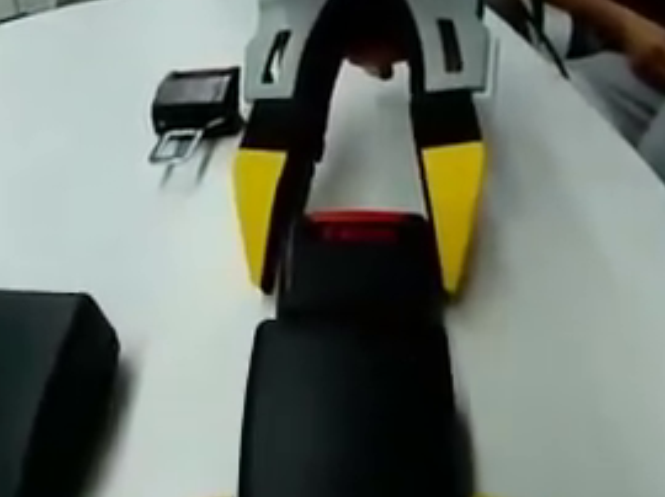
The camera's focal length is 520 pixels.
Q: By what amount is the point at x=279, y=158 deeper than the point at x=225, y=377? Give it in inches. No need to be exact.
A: 1 inch
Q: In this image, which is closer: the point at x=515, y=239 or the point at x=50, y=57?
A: the point at x=515, y=239
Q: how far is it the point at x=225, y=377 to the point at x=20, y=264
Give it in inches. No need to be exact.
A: 5 inches
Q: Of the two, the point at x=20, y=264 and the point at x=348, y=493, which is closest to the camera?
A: the point at x=348, y=493
